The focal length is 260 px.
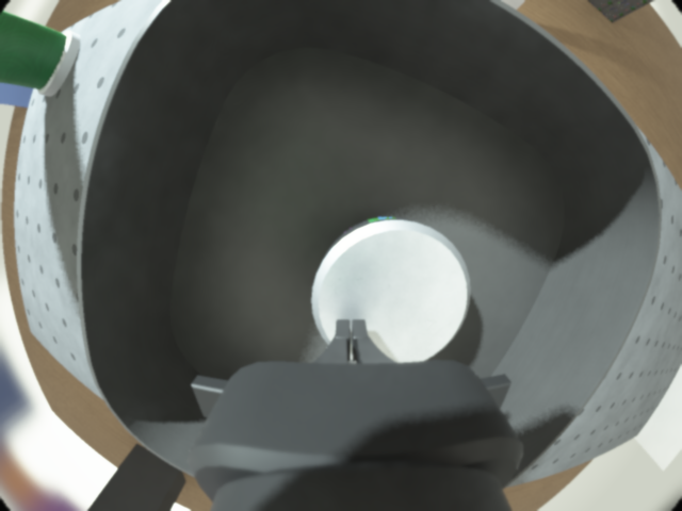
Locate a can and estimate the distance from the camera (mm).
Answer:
(393,287), 124 mm

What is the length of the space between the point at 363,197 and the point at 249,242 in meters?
0.08

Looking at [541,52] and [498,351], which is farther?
[498,351]

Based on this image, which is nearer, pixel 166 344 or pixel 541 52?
pixel 541 52

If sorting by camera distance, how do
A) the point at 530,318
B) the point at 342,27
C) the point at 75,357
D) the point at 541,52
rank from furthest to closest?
the point at 75,357
the point at 530,318
the point at 342,27
the point at 541,52

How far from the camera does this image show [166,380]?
15.0cm

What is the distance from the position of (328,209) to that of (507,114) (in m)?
0.13

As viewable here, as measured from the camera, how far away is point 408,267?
12.1 cm

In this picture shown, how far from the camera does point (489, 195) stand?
145 mm

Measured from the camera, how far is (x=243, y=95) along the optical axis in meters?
0.14

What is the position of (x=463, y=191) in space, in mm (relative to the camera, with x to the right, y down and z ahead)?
(76, -40, 146)

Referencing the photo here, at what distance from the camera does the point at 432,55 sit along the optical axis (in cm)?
10.1

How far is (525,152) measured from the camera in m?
0.14

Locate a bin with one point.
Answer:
[336, 147]

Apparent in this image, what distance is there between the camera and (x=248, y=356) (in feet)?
0.58

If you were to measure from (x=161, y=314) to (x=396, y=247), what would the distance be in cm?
17.3

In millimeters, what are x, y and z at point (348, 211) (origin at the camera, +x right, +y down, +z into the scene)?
(5, -26, 151)

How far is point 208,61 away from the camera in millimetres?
99

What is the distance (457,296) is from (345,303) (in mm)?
58
